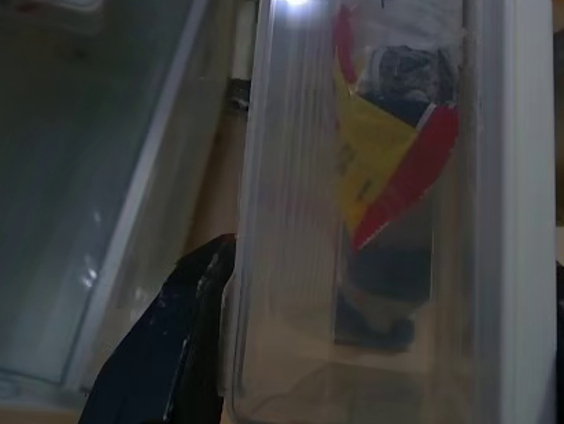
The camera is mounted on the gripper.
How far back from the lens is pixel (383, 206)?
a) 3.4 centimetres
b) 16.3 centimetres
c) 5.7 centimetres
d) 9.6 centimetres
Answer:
d
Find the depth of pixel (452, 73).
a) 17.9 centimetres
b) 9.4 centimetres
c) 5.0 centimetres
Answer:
b
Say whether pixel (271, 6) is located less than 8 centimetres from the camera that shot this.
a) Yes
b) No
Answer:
b
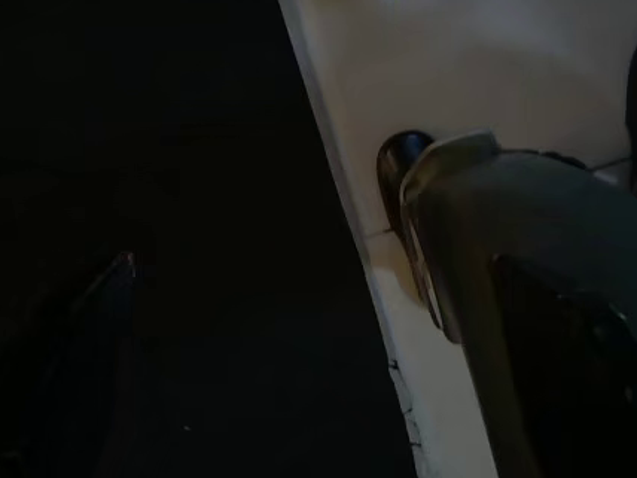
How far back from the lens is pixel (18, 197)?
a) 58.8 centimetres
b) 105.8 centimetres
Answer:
a
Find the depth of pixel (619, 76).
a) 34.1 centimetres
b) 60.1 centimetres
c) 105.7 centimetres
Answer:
b
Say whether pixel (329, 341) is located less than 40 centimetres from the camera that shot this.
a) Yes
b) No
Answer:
b
